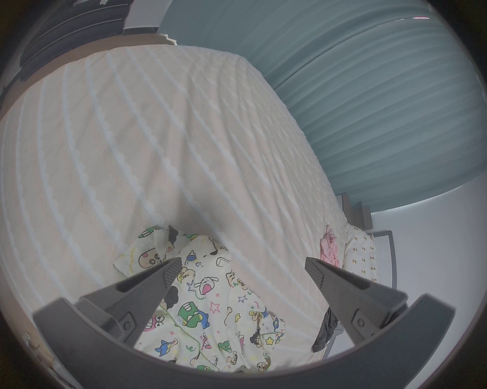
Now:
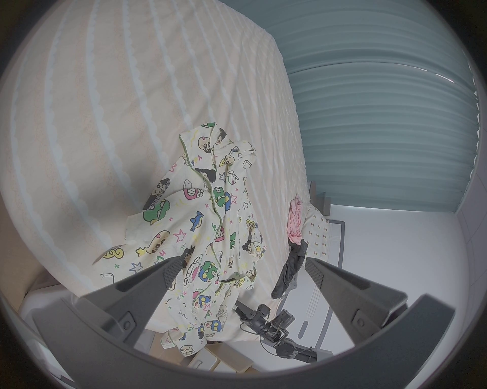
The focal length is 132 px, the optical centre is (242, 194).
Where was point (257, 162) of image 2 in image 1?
[250, 234]
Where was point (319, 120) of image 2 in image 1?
[329, 125]
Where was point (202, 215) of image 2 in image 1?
[168, 343]
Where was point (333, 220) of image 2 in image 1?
[378, 232]
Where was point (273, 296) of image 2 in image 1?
[314, 350]
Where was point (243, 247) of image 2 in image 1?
[251, 339]
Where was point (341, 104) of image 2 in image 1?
[344, 98]
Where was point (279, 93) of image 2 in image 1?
[268, 115]
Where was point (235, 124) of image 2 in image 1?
[196, 204]
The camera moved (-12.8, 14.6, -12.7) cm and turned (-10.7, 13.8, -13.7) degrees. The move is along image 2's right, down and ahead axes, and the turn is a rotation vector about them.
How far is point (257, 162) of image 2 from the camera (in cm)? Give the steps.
Match in image 1: (250, 234)
Lens distortion: small
Corrected for the turn = (250, 234) rotated by (10.7, -13.8, 13.7) degrees = (212, 206)
Parallax in x = 212 − 257 = -45 px
Pixels from centre = 212 − 242 = -30 px
Depth = (focal length × move right − pixels from centre × move ahead) / parallax = (132 × (-12.8) − (-30) × (-12.7)) / (-45) = (-1689.6 − 381) / (-45) = -2070.6 / (-45) = 46.0 cm
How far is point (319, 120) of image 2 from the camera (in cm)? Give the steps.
Match in image 1: (329, 125)
Lens distortion: too large to triangulate
Depth ≈ 108.9 cm
